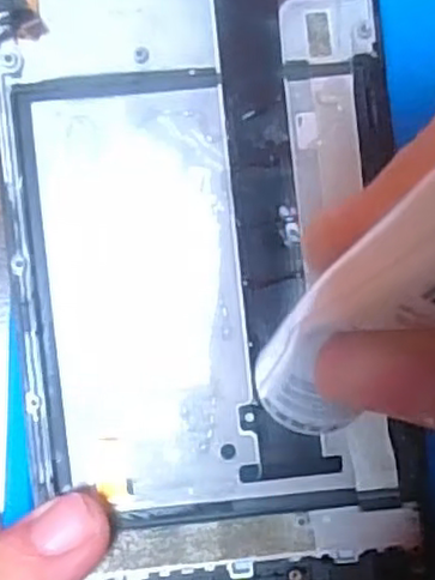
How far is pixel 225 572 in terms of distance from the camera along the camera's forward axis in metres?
0.146

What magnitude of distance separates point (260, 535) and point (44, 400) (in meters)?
0.047

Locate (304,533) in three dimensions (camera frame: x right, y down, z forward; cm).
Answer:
(1.6, 4.6, 14.7)

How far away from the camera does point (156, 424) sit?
0.148 meters

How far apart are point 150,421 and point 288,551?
36 mm

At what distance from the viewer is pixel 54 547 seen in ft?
0.439

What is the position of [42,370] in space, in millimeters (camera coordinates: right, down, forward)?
(-32, 15, 148)

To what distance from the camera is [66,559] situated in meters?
0.134

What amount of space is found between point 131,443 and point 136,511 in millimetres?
13

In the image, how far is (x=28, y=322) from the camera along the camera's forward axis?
0.149 metres

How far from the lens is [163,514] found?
147mm

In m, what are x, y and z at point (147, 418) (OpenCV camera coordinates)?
(-0.013, 0.024, 0.148)

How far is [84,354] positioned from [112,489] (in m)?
0.026

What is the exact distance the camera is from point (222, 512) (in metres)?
0.147

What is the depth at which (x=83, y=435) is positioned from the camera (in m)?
0.148

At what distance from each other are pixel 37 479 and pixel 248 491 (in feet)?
0.129

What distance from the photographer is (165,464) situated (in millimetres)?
148
